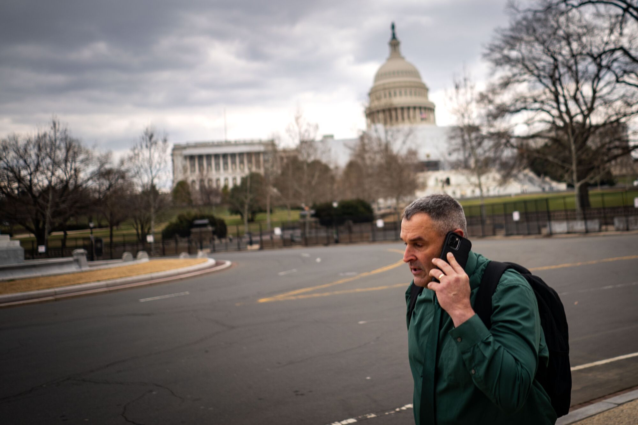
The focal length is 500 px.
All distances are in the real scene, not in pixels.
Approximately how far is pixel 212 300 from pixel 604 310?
840 cm

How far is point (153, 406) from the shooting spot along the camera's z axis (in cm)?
516

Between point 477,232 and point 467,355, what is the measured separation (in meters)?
34.8

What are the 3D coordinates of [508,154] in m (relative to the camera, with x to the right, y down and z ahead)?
(16.00, -4.92, 41.88)

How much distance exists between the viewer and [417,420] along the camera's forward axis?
2.22m

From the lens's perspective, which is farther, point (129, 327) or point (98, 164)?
point (98, 164)

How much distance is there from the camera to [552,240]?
2541 cm

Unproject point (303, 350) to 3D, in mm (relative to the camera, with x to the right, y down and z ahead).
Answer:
(-216, 1961, 7078)

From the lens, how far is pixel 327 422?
4551mm

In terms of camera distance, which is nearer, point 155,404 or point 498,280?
point 498,280

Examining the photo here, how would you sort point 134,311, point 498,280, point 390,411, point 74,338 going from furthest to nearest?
point 134,311 > point 74,338 > point 390,411 > point 498,280

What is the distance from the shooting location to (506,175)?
39250 mm

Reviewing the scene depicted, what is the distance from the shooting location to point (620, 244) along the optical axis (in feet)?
64.7

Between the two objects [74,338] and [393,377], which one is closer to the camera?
[393,377]

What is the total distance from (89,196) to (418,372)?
45.6 metres

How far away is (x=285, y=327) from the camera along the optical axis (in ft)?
28.2

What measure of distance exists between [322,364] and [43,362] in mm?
4095

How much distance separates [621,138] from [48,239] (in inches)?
1833

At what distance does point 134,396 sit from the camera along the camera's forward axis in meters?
5.50

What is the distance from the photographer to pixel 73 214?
138 feet

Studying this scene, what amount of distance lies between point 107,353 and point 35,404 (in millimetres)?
2029

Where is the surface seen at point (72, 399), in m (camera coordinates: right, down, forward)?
(-2.73, 2.07, 5.51)

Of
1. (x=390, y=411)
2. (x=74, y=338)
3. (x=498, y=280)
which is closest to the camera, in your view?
(x=498, y=280)
